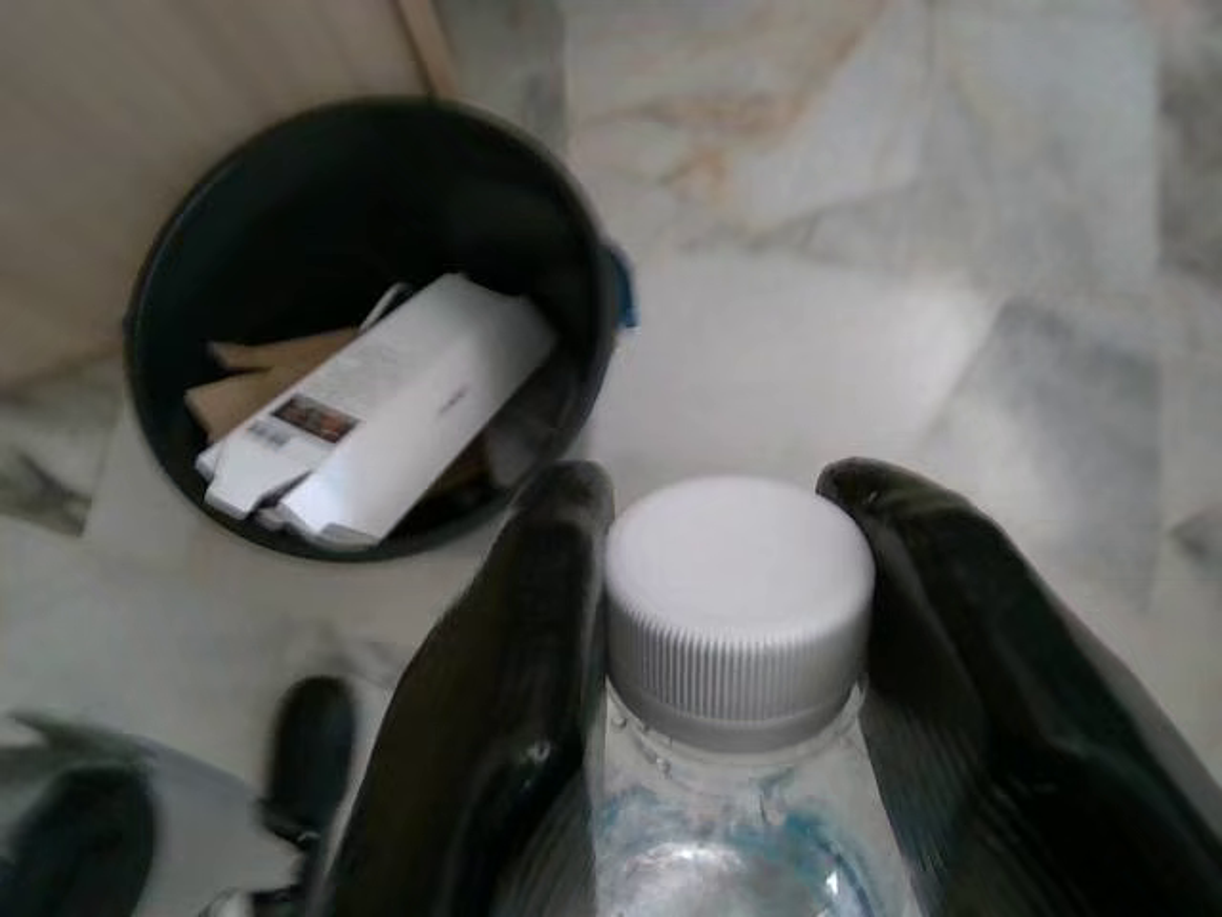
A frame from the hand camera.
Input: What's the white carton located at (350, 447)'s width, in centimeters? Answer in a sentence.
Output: The true width of the white carton located at (350, 447) is 11.6 cm.
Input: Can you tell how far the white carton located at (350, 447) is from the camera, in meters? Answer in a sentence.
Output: In camera coordinates, the white carton located at (350, 447) has a depth of 0.501 m.
